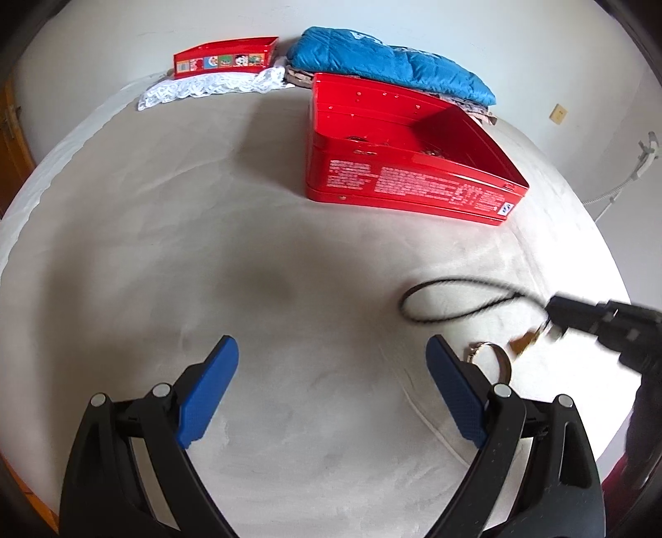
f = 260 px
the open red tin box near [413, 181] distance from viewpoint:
211mm.
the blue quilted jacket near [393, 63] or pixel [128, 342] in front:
Pixel [128, 342].
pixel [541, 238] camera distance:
281mm.
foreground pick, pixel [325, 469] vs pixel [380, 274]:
Pixel [325, 469].
